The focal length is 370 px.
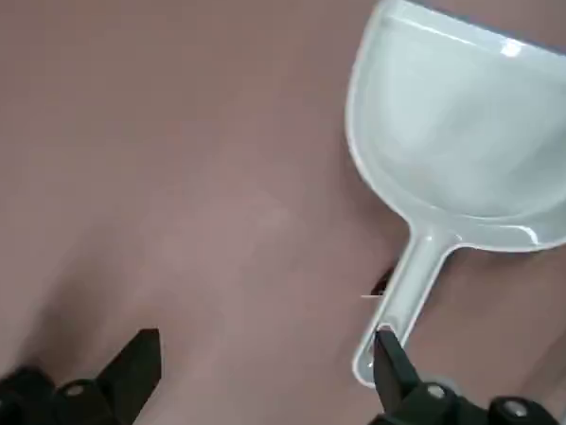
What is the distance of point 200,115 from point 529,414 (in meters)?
0.369

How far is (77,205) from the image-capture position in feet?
1.470

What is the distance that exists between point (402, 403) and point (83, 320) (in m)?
0.486

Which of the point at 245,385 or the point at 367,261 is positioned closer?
the point at 367,261

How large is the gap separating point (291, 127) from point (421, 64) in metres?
0.130

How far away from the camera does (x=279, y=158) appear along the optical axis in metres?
0.372

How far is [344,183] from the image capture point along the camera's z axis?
35.9 centimetres

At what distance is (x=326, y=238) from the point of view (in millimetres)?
371

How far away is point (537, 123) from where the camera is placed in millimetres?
305

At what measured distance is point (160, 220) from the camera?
42.0cm

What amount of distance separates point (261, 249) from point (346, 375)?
0.163 meters

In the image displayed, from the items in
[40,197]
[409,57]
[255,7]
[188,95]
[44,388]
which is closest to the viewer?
[409,57]

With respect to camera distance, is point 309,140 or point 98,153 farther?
point 98,153

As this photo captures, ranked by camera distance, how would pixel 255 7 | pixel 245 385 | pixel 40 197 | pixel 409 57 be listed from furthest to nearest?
pixel 40 197 → pixel 245 385 → pixel 255 7 → pixel 409 57

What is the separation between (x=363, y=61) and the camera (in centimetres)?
31.7

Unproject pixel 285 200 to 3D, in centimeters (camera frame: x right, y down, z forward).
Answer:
(0.3, -1.3, 37.7)

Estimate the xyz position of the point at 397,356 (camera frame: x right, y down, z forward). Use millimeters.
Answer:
(36, 46, 115)

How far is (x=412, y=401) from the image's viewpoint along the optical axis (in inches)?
3.60

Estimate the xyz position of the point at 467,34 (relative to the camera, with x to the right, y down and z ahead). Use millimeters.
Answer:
(157, -152, 309)

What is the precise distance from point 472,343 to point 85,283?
0.449 m

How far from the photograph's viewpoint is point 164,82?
0.394 metres

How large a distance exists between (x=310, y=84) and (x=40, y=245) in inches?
15.56

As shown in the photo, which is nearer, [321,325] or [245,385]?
[321,325]
